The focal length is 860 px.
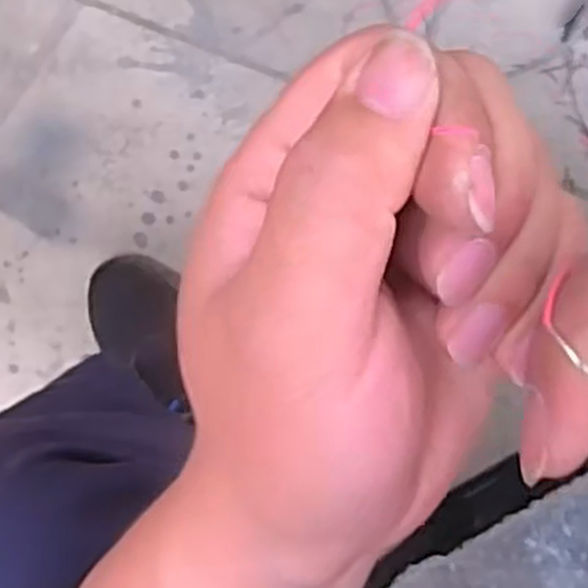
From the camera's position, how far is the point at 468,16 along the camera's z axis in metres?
0.704

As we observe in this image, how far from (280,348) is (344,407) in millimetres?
16

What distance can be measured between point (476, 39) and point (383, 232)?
0.609 meters

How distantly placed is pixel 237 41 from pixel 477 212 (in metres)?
0.639

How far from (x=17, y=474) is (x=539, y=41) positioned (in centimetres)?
55.1

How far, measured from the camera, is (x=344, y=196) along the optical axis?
5.68 inches

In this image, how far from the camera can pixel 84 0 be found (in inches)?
30.30

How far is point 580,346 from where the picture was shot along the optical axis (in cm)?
13.8

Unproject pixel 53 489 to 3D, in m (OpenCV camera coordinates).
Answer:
(-0.084, 0.067, 0.321)

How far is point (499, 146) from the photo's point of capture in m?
0.156

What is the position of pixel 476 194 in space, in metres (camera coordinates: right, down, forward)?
(0.031, -0.017, 0.144)

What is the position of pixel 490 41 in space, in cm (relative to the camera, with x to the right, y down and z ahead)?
(16.7, -21.3, 70.2)

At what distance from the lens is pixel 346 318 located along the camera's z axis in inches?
5.97

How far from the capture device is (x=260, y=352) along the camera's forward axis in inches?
6.11

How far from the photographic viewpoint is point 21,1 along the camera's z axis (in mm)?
778

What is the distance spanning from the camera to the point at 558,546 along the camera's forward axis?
0.566 meters
